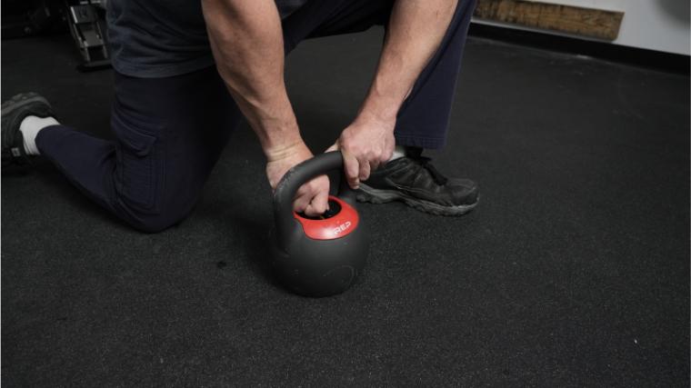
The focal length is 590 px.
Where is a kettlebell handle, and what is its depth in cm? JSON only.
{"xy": [300, 180], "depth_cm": 98.0}
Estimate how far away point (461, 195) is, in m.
1.413
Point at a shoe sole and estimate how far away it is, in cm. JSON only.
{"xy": [410, 202], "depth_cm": 144.9}
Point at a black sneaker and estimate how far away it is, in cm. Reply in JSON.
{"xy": [419, 186], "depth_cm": 142.5}
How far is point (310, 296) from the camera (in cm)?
116.0
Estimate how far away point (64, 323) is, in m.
1.110
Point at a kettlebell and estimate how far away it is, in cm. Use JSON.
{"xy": [318, 236], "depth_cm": 104.8}
